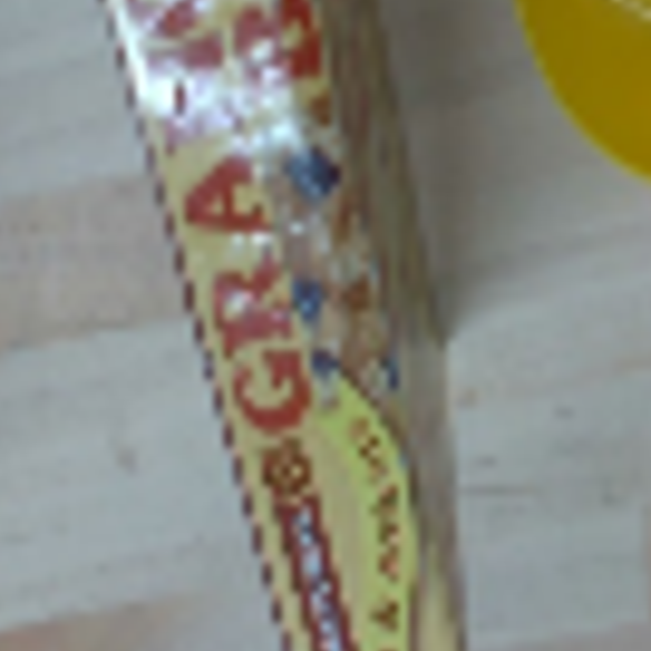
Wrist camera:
Q1. Tell me if the granola box @ column 286, row 228 is farther away than the spot at column 626, row 267.
A1. no

Q2. Any idea how far the granola box @ column 286, row 228 is from the spot at column 53, row 43? No need to be exact.
A2. about 16 cm

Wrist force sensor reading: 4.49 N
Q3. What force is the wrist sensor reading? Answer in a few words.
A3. 4.49 N

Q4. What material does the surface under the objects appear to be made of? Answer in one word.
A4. Wood

Q5. The spot at column 53, row 43 — depth? No need to be exact.
A5. about 33 cm

Q6. Which one is less deep in the scene, the spot at column 24, row 92 or the spot at column 306, row 218?
A6. the spot at column 306, row 218

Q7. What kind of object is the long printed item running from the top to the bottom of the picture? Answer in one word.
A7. Box

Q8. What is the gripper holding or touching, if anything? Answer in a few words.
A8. Nothing that can be seen

